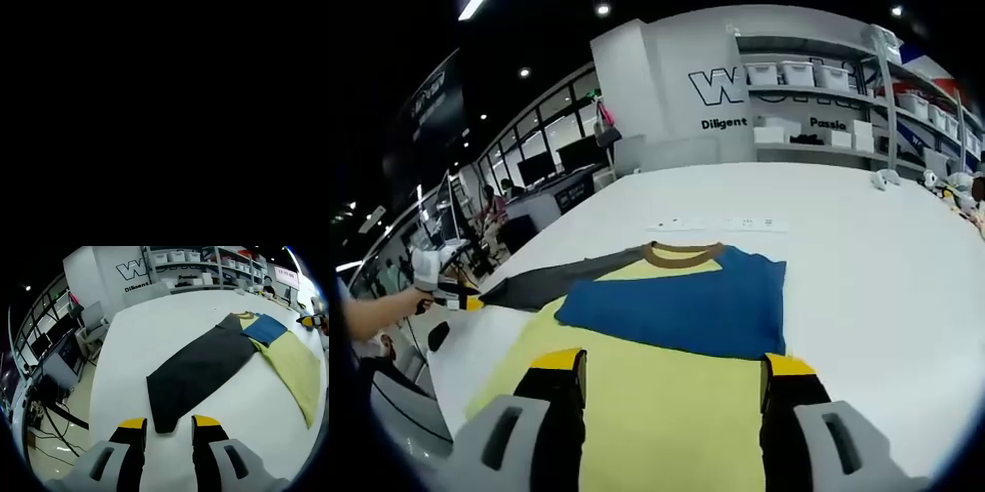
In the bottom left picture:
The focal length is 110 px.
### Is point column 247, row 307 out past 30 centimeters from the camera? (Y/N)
Y

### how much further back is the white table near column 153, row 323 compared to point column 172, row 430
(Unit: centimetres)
About 25.7 centimeters

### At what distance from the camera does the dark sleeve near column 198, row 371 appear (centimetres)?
About 18.4 centimeters

